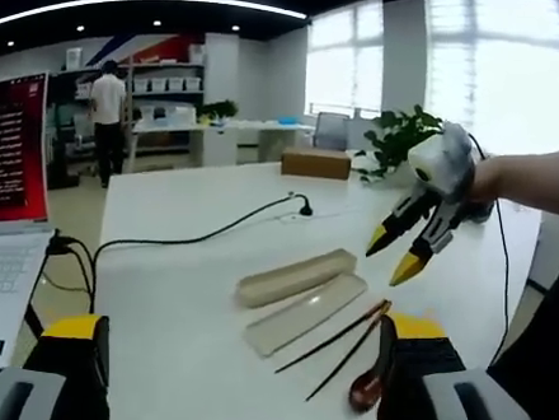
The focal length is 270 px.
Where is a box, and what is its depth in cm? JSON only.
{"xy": [303, 162], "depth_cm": 112.3}
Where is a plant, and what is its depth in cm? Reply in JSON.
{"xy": [222, 110], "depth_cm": 337.0}
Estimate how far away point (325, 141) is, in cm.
318.6
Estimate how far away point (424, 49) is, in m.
2.265
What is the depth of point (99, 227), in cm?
223.5
